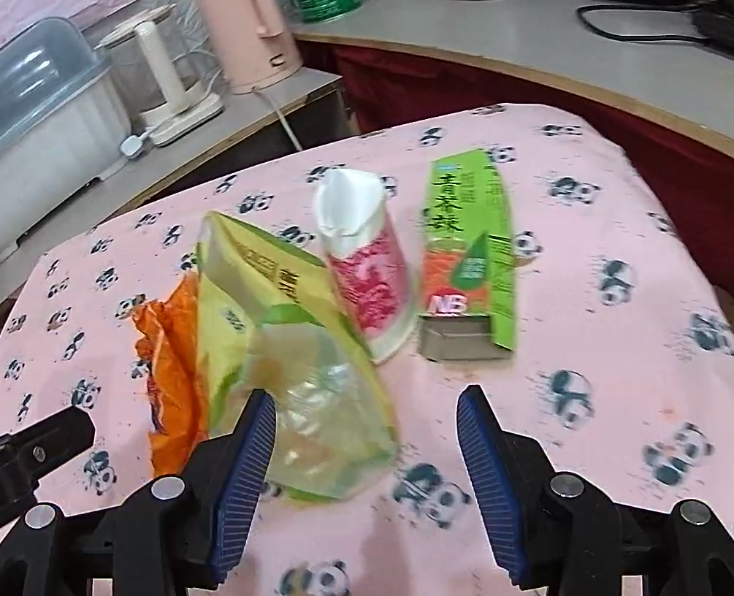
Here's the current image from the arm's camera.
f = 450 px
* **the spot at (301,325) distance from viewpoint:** 7 inches.
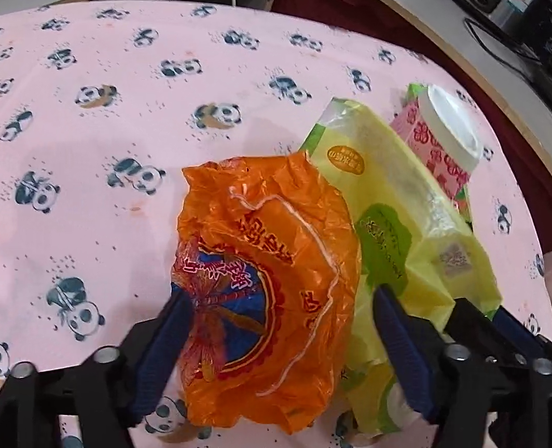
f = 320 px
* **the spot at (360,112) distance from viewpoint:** 6 inches.
